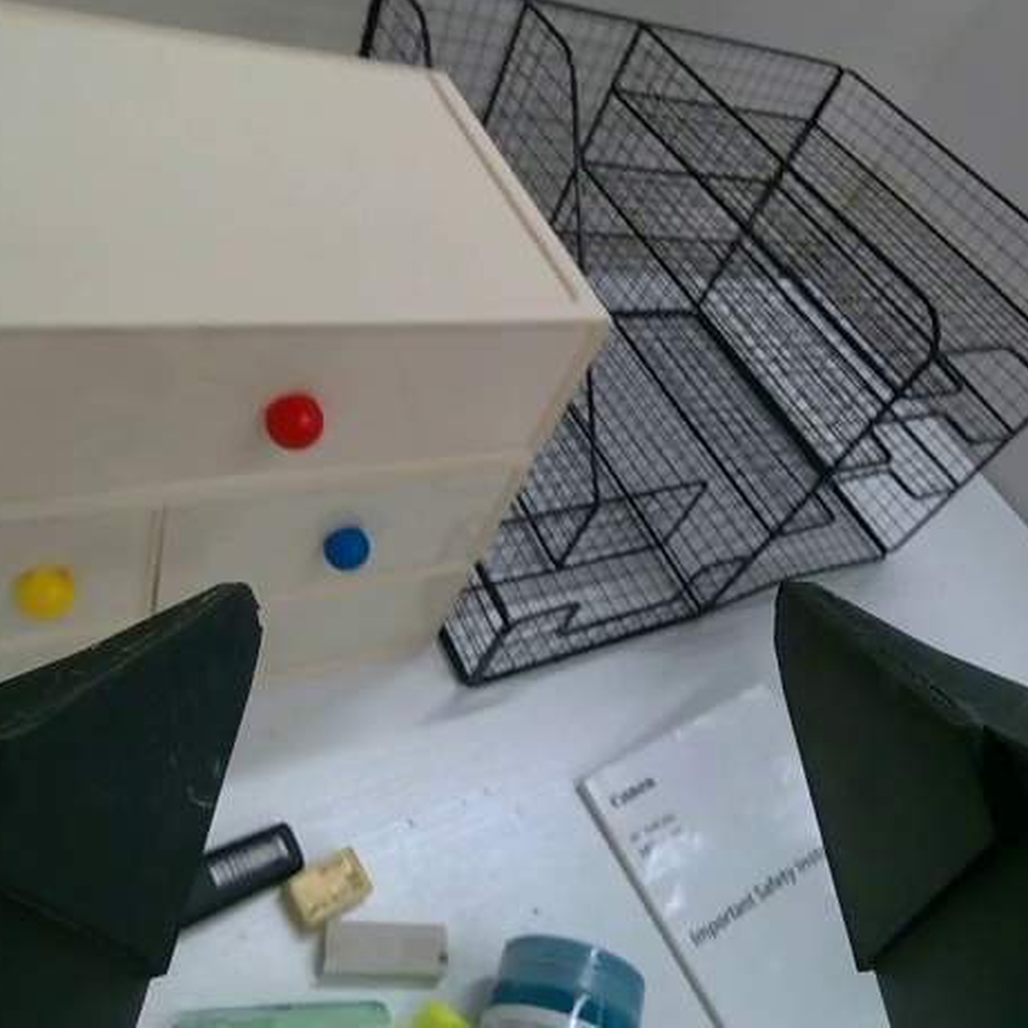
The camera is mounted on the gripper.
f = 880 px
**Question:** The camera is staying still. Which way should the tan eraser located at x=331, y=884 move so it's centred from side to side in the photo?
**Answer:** right

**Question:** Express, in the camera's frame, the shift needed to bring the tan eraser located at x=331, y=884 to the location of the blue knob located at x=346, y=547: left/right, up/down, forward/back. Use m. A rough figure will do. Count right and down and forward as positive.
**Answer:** 0.01, -0.15, -0.02

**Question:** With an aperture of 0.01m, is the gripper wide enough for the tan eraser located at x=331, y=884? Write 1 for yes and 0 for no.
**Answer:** 0

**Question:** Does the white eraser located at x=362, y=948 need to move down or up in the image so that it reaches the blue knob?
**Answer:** up

